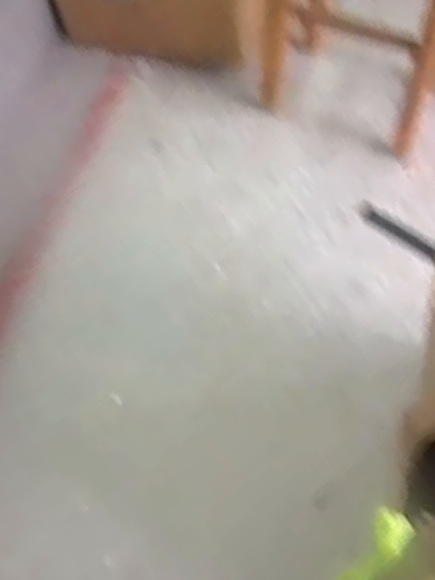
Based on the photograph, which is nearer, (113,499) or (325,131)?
(113,499)

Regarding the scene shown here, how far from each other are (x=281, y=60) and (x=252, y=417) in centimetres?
72.3

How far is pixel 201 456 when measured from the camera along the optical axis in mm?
1154

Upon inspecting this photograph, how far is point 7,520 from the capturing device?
1128mm

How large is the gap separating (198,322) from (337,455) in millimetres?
279

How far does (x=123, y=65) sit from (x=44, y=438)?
2.634 feet

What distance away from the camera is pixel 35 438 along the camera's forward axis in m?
1.18

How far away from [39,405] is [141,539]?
0.24 meters

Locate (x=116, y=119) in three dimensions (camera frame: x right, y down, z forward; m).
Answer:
(-0.186, -0.316, 1.554)

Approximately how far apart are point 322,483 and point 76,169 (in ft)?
2.38

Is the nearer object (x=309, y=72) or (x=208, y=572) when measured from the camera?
(x=208, y=572)

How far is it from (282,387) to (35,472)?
358 millimetres

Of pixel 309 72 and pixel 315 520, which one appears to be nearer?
pixel 315 520

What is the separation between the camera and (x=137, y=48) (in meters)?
1.60

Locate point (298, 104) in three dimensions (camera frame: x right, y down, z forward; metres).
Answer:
(0.157, -0.359, 1.621)

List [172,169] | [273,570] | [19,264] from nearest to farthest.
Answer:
[273,570] < [19,264] < [172,169]

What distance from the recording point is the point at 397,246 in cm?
136.0

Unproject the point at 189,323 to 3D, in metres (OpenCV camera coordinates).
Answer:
(-0.041, 0.049, 1.250)

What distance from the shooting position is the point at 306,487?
1.13 metres

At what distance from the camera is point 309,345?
1.25 metres

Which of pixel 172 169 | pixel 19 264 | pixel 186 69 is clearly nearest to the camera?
pixel 19 264

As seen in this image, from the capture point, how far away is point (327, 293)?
4.297 ft

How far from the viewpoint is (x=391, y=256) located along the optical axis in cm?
134.7
